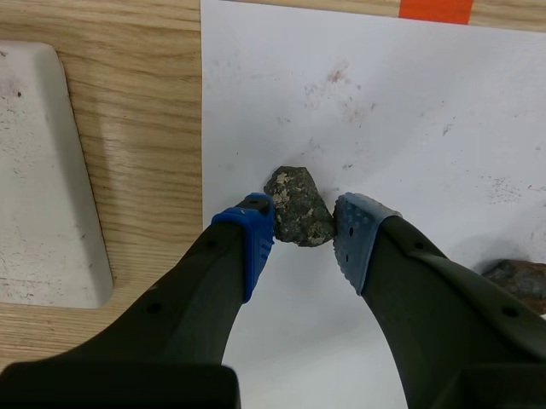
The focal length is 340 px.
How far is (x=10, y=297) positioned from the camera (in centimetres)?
13.7

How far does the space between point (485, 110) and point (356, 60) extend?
4.5cm

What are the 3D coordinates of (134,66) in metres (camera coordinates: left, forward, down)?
(0.045, 0.105, -0.045)

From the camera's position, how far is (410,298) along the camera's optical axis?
9.4 centimetres

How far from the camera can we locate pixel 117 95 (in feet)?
0.358

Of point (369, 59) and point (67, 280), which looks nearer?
point (369, 59)

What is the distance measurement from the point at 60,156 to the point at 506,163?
14.8 centimetres

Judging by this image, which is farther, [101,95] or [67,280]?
[67,280]

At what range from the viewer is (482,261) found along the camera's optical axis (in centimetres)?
13.3

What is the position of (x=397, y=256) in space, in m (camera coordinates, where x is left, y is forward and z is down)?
(-0.036, 0.099, 0.014)

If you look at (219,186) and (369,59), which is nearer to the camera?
(369,59)

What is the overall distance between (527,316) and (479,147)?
0.063 meters

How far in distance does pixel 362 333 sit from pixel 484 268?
0.059 meters

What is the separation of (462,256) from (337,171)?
63mm

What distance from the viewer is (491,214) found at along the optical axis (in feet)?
0.403

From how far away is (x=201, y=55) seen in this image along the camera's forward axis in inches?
4.03

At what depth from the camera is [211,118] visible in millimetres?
111

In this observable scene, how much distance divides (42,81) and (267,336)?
132mm

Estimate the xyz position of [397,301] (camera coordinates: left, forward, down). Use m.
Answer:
(-0.037, 0.101, 0.028)

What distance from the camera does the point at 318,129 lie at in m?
0.111

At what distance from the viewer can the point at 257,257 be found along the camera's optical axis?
0.122 meters
